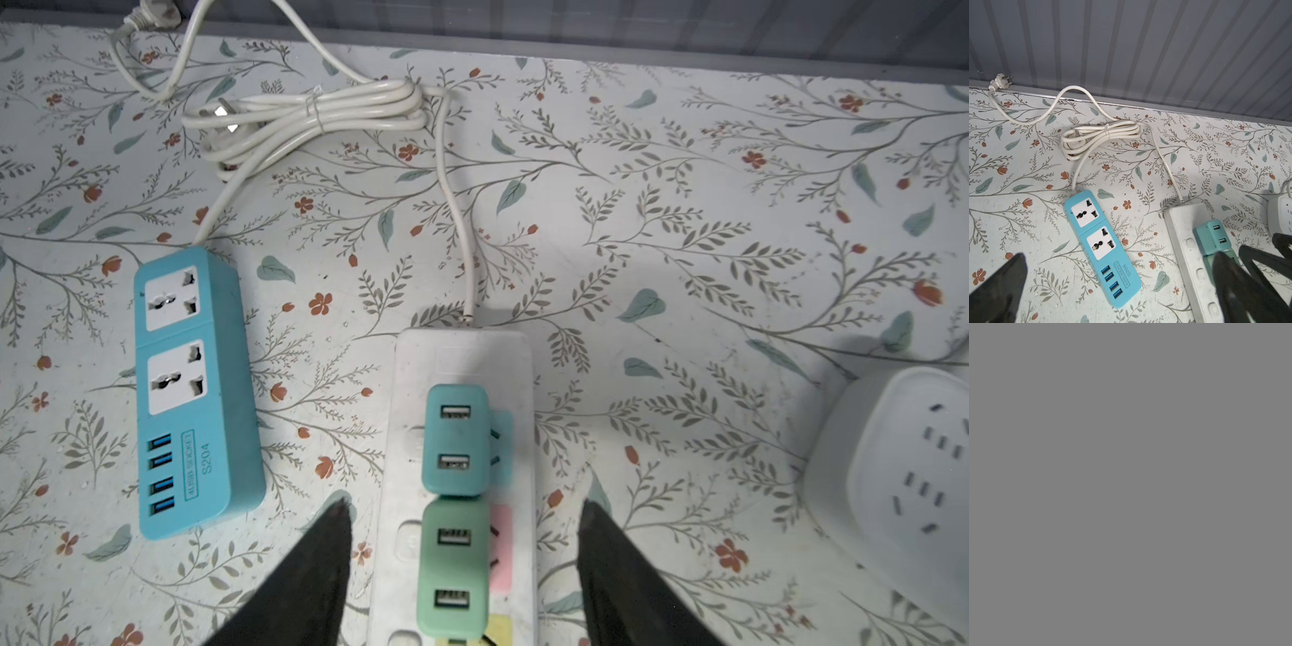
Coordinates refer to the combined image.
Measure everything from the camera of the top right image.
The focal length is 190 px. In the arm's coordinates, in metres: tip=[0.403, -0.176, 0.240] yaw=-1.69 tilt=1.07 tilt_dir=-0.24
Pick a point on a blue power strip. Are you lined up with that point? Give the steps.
Blue power strip: at (1103, 249)
Going straight down, the gripper lands at: (1084, 283)
Error right in the image: about 0.021 m
Error up in the image: about 0.039 m
Image right, in the arm's axes = (cos(yaw), sin(yaw)) = (cos(-1.69), sin(-1.69)) = (-0.119, -0.993)
Image up, in the arm's axes = (-sin(yaw), cos(yaw)) = (0.993, -0.119)
Move = error right * image right + error up * image up = 0.021 * (-0.119, -0.993) + 0.039 * (0.993, -0.119) = (0.036, -0.025) m
Target = tip + move = (0.403, -0.176) + (0.036, -0.025) = (0.439, -0.201) m
Distance to move = sqrt(0.036^2 + (-0.025)^2) = 0.044 m
Lined up (within 0.02 m)? 0.044 >= 0.02, so no
